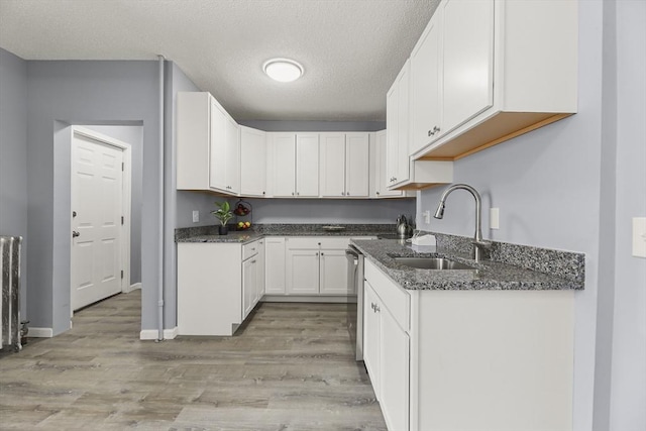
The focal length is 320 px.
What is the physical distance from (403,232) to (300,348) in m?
1.48

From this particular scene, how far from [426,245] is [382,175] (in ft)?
6.53

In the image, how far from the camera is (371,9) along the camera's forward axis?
2098 millimetres

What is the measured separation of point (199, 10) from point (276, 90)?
1.36 m

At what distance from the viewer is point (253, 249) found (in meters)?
3.41

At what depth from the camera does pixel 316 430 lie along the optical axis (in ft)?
5.28

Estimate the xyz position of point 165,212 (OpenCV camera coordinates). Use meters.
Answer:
(-1.41, -0.03, 2.82)

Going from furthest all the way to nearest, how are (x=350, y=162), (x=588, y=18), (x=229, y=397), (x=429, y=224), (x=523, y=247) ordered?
1. (x=350, y=162)
2. (x=429, y=224)
3. (x=229, y=397)
4. (x=523, y=247)
5. (x=588, y=18)

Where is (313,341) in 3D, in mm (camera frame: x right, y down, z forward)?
(-83, 1086, 2715)

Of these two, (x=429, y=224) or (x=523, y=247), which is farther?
(x=429, y=224)

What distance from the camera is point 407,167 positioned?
2193 millimetres

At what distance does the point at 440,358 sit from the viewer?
109cm

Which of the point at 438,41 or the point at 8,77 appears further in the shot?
the point at 8,77

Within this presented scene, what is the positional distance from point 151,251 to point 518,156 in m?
2.85

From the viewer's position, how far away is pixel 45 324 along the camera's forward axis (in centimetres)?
281

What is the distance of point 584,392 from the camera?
106 centimetres

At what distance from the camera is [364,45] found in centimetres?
254

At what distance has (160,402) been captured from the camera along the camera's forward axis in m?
1.84

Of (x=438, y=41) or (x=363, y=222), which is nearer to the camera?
(x=438, y=41)

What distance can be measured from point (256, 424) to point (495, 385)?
1209 mm

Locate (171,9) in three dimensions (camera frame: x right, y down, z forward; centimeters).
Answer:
(-102, -138, 211)

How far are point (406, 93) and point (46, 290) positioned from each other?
11.3ft

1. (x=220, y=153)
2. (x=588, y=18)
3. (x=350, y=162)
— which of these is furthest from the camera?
(x=350, y=162)
